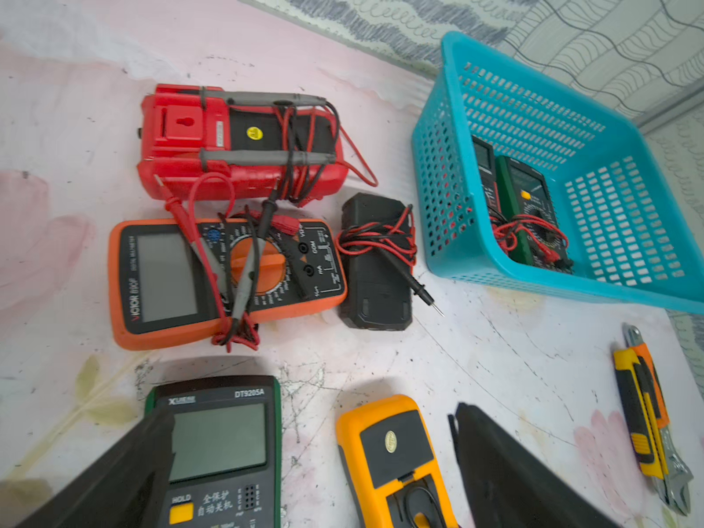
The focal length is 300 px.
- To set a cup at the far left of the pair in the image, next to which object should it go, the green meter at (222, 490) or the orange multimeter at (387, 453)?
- the green meter
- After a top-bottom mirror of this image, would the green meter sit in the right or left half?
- left
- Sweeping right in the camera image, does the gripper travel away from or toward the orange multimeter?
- toward
